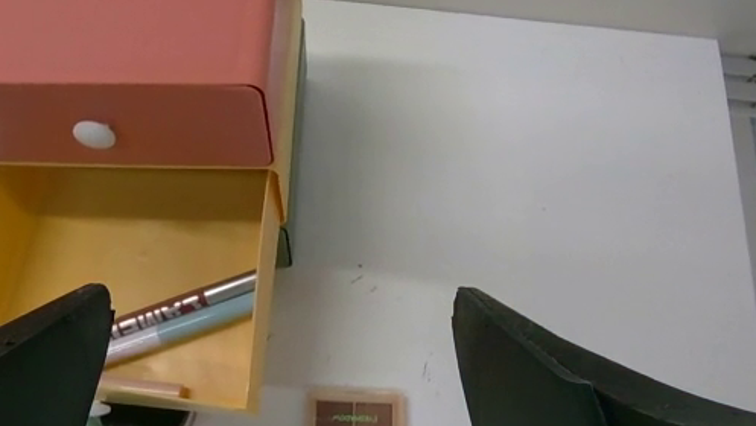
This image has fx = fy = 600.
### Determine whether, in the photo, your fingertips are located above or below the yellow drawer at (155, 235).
below

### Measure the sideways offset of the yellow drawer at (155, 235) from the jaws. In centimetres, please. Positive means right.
-9.5

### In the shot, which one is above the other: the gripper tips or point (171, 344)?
the gripper tips

